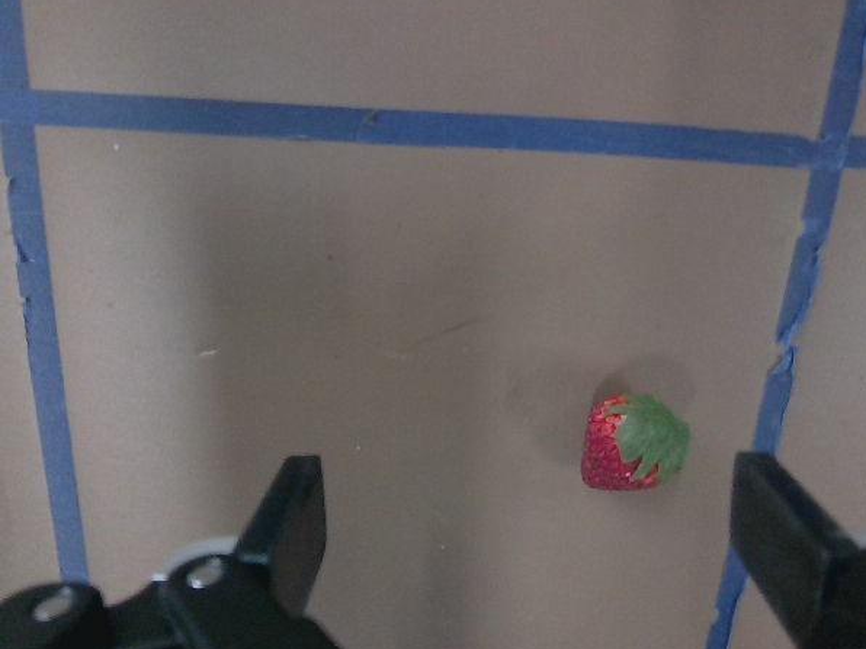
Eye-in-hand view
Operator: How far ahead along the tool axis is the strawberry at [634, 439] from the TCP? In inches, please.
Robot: 1.7 in
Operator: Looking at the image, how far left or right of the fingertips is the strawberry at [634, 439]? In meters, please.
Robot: Right by 0.034 m
